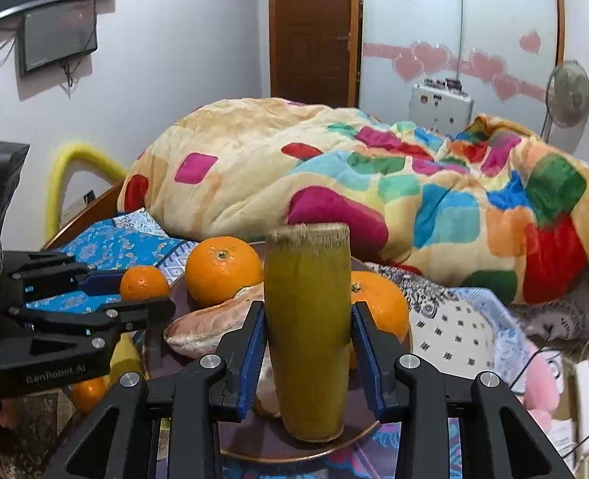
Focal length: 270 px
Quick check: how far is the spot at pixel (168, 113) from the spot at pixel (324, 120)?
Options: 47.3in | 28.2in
47.3in
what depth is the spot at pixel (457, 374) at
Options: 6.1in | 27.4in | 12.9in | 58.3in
6.1in
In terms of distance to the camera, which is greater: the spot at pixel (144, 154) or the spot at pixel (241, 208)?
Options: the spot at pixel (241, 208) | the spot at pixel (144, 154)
the spot at pixel (144, 154)
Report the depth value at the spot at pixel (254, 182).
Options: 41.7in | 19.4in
19.4in
